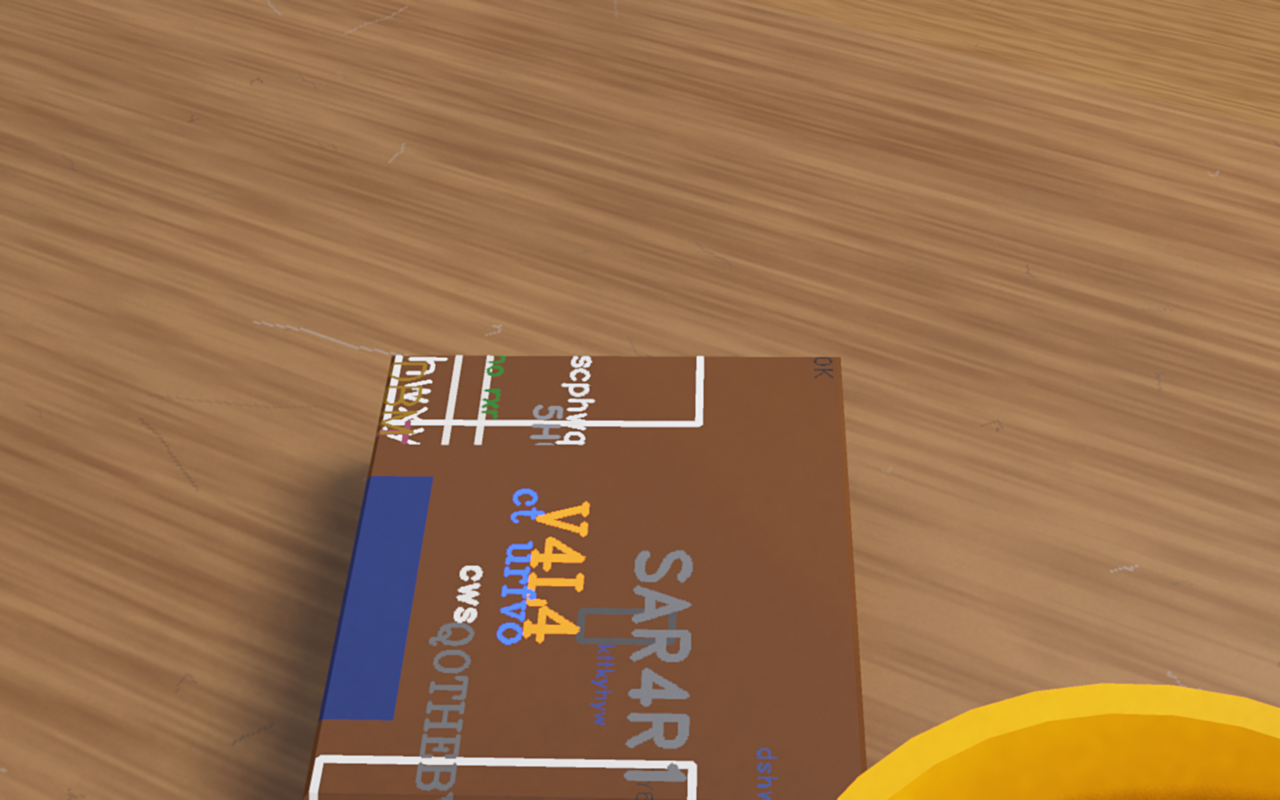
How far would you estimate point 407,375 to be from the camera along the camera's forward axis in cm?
26.6

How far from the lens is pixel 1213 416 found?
289 mm

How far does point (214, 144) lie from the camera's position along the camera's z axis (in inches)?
13.87

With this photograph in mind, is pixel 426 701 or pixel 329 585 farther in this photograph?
pixel 329 585

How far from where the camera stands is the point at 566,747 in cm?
21.8

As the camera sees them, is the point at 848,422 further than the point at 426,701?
Yes

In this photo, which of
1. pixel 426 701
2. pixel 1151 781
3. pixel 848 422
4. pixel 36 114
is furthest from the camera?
pixel 36 114

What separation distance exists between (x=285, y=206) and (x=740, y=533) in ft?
0.466

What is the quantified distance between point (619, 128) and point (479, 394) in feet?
0.352

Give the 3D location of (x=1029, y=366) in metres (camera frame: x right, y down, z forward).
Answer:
(0.070, -0.006, 0.299)

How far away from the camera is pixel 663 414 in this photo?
259 mm

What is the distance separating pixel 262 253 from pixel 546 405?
94mm

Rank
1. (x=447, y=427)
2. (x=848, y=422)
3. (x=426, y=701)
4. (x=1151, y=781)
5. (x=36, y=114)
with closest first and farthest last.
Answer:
1. (x=1151, y=781)
2. (x=426, y=701)
3. (x=447, y=427)
4. (x=848, y=422)
5. (x=36, y=114)

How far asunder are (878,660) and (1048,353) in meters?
0.076

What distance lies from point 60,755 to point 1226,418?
200 millimetres

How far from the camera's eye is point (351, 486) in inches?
11.19

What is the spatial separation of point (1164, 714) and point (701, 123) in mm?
232

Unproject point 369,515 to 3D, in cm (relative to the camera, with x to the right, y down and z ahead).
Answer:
(-4.0, 1.7, 24.6)

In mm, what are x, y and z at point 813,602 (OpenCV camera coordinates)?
(24, 28, 233)

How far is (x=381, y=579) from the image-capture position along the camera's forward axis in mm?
238

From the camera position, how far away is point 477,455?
0.254 metres

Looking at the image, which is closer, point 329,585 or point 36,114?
point 329,585

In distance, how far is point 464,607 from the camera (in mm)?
234
